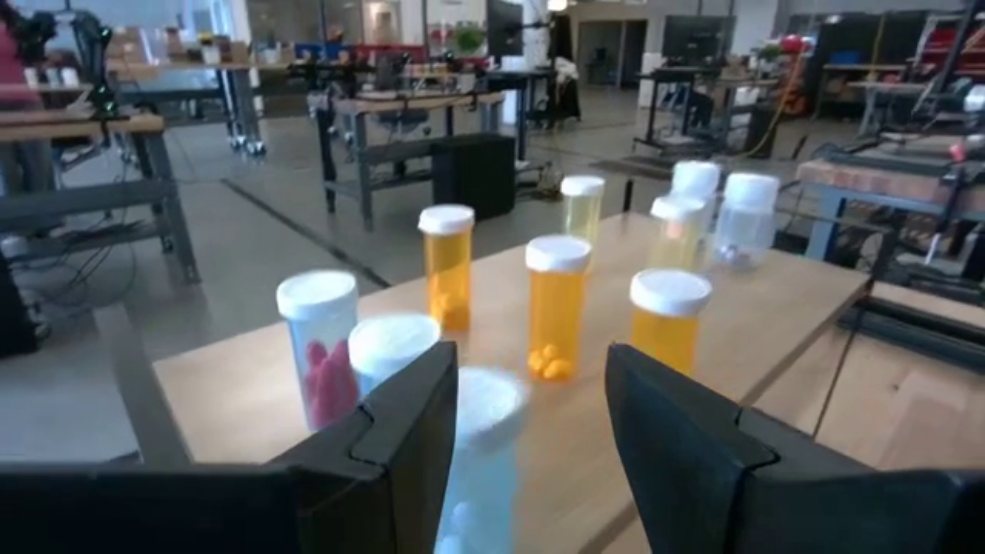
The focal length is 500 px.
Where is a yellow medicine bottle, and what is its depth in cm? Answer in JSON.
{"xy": [559, 253], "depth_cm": 20.6}
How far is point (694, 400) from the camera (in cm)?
7.7
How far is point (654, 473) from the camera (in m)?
0.08
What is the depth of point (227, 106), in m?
5.05
